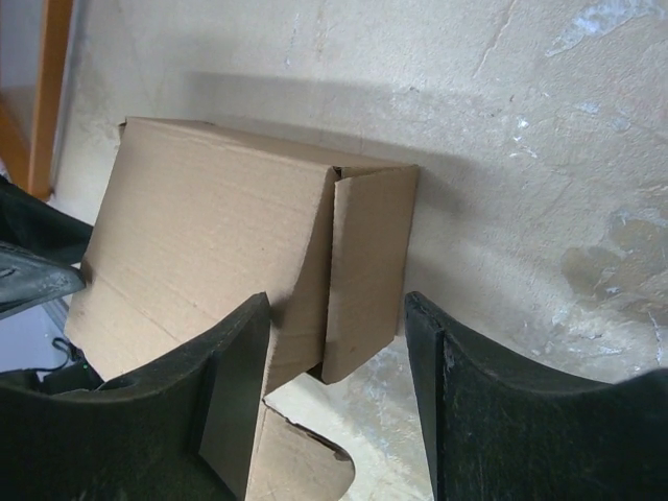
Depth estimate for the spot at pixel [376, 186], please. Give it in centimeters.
15.5 centimeters
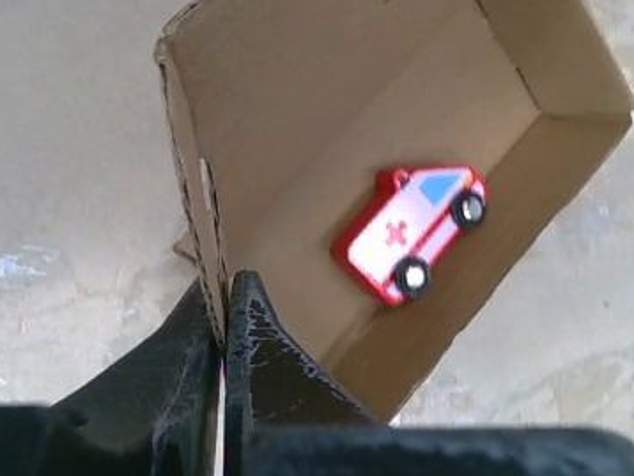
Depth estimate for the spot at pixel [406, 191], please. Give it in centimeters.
29.1 centimeters
